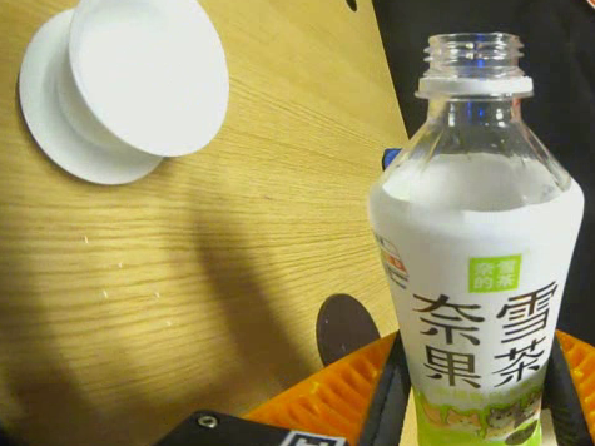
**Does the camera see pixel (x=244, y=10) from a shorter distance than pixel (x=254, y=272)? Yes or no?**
no

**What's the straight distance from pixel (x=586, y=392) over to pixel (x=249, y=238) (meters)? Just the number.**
0.202

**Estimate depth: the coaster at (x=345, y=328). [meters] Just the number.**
0.295

